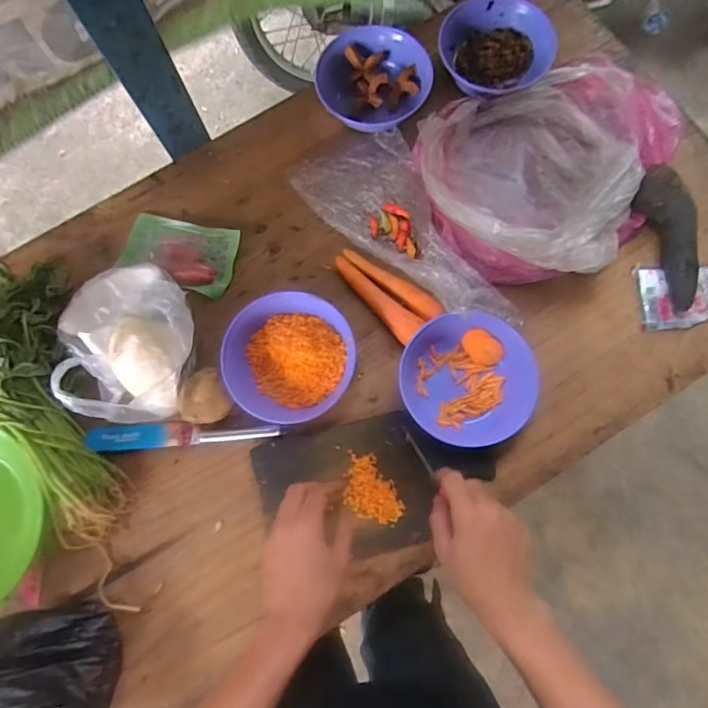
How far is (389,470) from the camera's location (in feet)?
1.844

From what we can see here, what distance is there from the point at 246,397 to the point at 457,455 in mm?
244

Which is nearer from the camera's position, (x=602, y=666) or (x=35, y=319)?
(x=35, y=319)

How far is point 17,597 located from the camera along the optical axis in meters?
0.523

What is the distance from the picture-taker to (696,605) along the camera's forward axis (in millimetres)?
1398

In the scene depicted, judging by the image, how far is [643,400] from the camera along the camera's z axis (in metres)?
0.586

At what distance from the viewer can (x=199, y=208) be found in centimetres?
65.9

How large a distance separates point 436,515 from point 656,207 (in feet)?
1.572

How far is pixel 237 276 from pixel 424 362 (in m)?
0.261

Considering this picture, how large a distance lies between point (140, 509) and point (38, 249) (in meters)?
0.381

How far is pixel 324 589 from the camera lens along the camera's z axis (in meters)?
0.432

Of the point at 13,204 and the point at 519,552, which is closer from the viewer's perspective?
the point at 519,552

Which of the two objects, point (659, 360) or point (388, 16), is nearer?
point (659, 360)

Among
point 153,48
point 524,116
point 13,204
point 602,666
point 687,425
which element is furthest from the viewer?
point 13,204

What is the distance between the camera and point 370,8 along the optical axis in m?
1.363

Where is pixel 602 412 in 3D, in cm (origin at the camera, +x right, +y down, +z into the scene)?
(29.3, 6.9, 58.1)

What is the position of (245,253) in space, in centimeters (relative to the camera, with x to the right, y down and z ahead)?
(-14.1, -13.1, 64.0)

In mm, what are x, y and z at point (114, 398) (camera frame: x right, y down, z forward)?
(-268, 49, 549)

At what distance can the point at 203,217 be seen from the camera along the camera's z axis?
653mm

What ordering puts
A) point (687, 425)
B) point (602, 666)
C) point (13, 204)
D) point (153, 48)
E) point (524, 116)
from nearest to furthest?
point (153, 48) → point (524, 116) → point (602, 666) → point (687, 425) → point (13, 204)

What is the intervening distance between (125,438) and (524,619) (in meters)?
0.457

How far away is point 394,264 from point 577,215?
224mm

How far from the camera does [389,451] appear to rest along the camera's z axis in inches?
22.27
